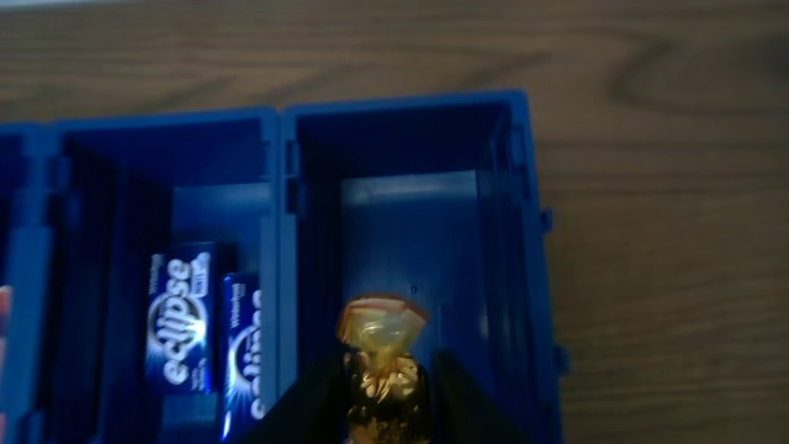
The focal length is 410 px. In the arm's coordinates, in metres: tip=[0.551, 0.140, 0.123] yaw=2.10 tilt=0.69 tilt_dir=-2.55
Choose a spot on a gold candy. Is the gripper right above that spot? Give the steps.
Gold candy: pixel (384, 352)
Spot straight below the gripper: (393, 349)
Gap right in the picture ~ -0.001 m
Gap up in the picture ~ 0.001 m
Picture right, in the arm's axes = (cos(yaw), sin(yaw)) = (cos(2.10), sin(2.10)) = (-0.505, 0.863)
Picture up, in the arm's axes = (-sin(yaw), cos(yaw)) = (-0.863, -0.505)
Move = gap right * picture right + gap up * picture up = -0.001 * (-0.505, 0.863) + 0.001 * (-0.863, -0.505) = (0.000, -0.001) m
New position = tip + move = (0.551, 0.140) + (0.000, -0.001) = (0.551, 0.139) m
Distance to move = sqrt(0.000**2 + (-0.001)**2) = 0.001 m
Lined up (within 0.02 m)? 0.001 < 0.02, so yes
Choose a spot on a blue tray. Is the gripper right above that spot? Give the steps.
Blue tray: pixel (286, 185)
Spot straight below the gripper: (393, 349)
Gap right in the picture ~ -0.046 m
Gap up in the picture ~ 0.056 m
Picture right, in the arm's axes = (cos(yaw), sin(yaw)) = (cos(2.10), sin(2.10)) = (-0.505, 0.863)
Picture up, in the arm's axes = (-sin(yaw), cos(yaw)) = (-0.863, -0.505)
Move = gap right * picture right + gap up * picture up = -0.046 * (-0.505, 0.863) + 0.056 * (-0.863, -0.505) = (-0.025, -0.068) m
New position = tip + move = (0.551, 0.140) + (-0.025, -0.068) = (0.526, 0.072) m
Distance to move = sqrt((-0.025)**2 + (-0.068)**2) = 0.072 m
Lined up (within 0.02 m)? 0.072 >= 0.02, so no
